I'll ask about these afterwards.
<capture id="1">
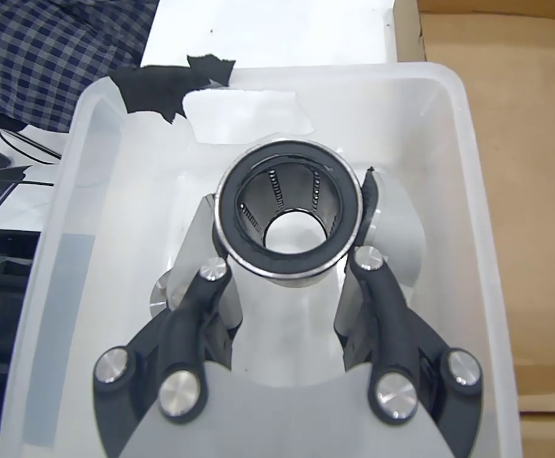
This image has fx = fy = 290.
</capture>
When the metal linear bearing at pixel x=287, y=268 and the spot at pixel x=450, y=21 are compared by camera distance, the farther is the spot at pixel x=450, y=21.
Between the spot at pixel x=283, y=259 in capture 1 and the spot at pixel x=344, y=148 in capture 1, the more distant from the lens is the spot at pixel x=344, y=148 in capture 1.
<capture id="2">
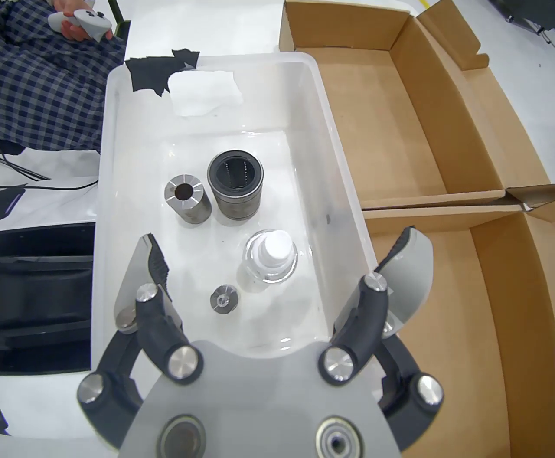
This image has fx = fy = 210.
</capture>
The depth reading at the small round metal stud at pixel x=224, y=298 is 7.1 in.
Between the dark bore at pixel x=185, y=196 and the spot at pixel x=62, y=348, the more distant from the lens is the spot at pixel x=62, y=348.
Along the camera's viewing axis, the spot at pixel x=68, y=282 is 18.8 in out.
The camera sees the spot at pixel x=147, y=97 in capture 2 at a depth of 8.2 in.
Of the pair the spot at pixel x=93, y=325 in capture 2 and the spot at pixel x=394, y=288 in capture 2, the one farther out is the spot at pixel x=93, y=325 in capture 2.
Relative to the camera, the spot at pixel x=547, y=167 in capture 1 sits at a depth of 7.8 in.
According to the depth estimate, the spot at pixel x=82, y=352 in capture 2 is 17.0 in from the camera.
